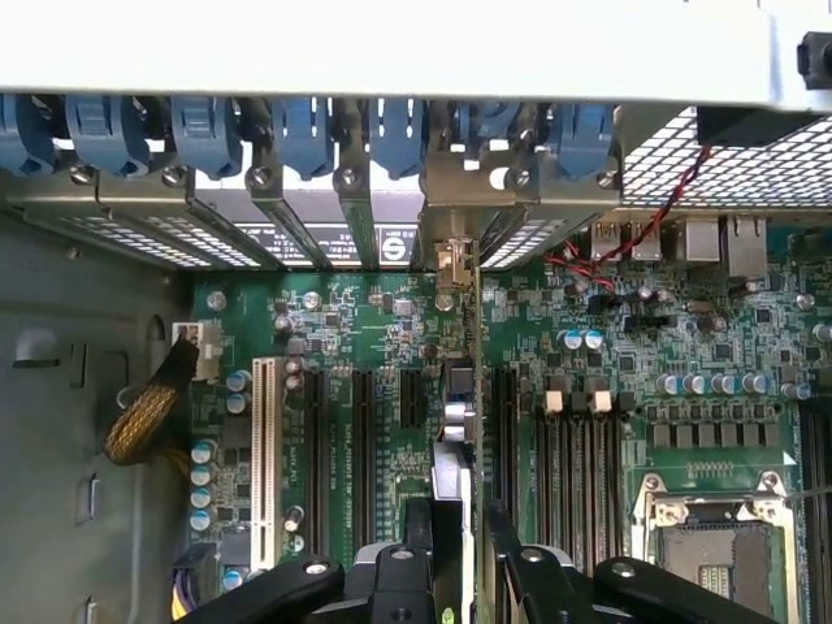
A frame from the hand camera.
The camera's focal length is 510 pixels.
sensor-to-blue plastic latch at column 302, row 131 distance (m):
0.105
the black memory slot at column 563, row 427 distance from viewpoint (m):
0.225
